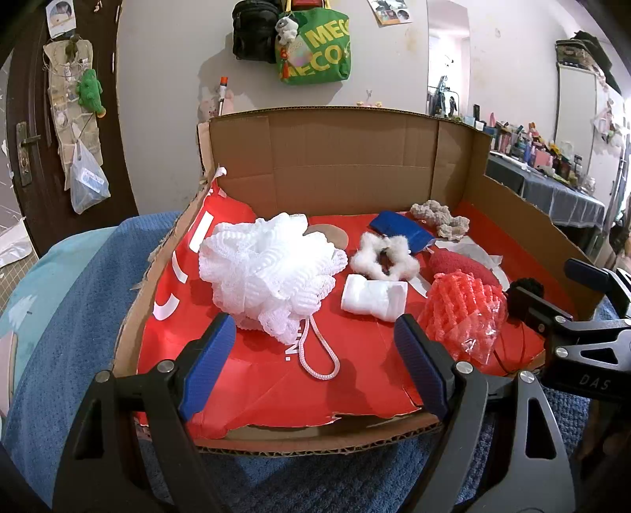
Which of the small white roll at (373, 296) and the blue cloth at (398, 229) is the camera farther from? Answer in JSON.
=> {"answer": "blue cloth"}
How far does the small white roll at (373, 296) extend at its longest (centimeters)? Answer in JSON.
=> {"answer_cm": 4.6}
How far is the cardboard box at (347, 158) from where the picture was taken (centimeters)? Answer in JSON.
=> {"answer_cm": 27.0}
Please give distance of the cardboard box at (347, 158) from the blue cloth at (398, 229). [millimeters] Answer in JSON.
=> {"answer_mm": 102}
